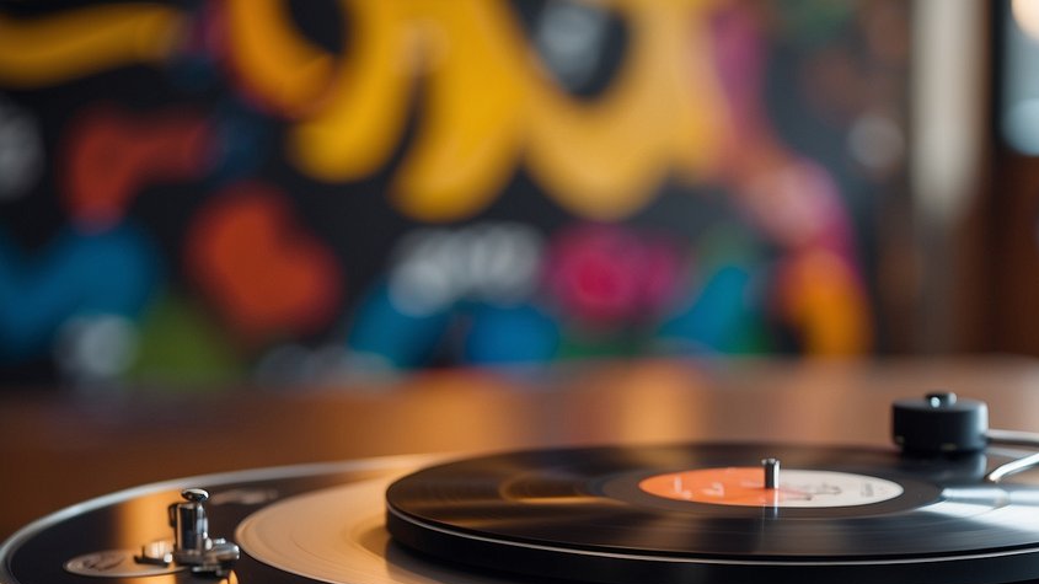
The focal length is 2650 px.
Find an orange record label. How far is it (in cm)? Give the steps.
Location: (764, 496)
Endpoints: (638, 483), (901, 489)
Span in the image = sqrt((901 - 638)^2 + (489 - 483)^2) = 263 px
Physical span: about 10.7 cm
Distance from the camera = focal length * physical span / span in the image = 2650 * 10.7 / 263 = 107.8 cm
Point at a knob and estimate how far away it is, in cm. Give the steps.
Location: (938, 424)
Endpoints: (890, 424), (987, 426)
Span in the image = sqrt((987 - 890)^2 + (426 - 424)^2) = 97 px
Physical span: about 4.2 cm
Distance from the camera = focal length * physical span / span in the image = 2650 * 4.2 / 97 = 114.7 cm
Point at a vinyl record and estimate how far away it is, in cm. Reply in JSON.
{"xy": [762, 523], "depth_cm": 97.5}
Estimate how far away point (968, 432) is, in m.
1.137
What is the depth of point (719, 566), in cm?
91.9
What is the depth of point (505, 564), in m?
0.953
